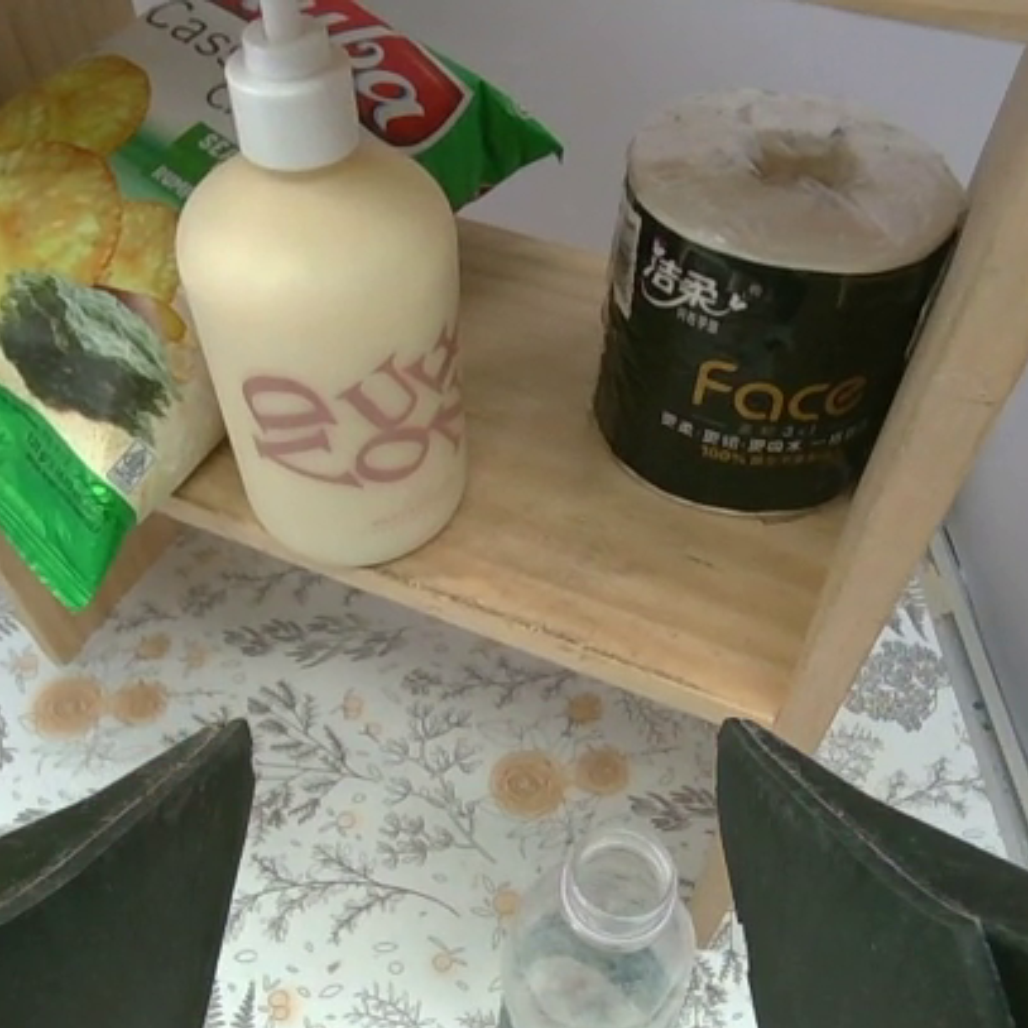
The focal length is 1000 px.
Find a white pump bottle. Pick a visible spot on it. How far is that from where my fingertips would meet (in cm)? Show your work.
Where the fingertips would meet: pixel (481, 745), depth: about 14.9 cm
White pump bottle: pixel (319, 238), depth: about 24.9 cm
Ahead = object depth - fingertip depth = 24.9 - 14.9 = 10.0 cm
Right of the fingertips: about -4.2 cm
Down from the fingertips: about -11.4 cm
Straight-line distance = sqrt(ahead^2 + right^2 + down^2) = sqrt(10.0^2 + (-4.2)^2 + (-11.4)^2) = 15.7 cm
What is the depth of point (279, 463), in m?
0.297
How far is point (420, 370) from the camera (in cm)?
28.1
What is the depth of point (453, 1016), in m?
0.460
